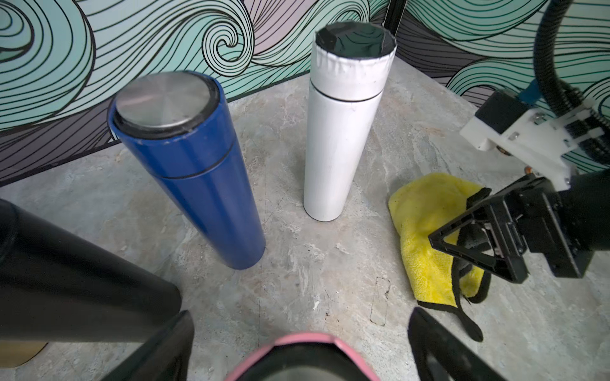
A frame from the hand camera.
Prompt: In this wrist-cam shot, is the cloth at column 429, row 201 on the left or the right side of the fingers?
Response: Right.

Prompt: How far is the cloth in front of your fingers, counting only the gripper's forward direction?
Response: 0.191 meters.

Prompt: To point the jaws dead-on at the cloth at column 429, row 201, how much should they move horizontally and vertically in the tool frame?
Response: 0.174 meters to the right / 0.051 meters down.

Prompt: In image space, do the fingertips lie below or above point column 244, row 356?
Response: Above.

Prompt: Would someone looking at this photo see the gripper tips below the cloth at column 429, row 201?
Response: Yes.

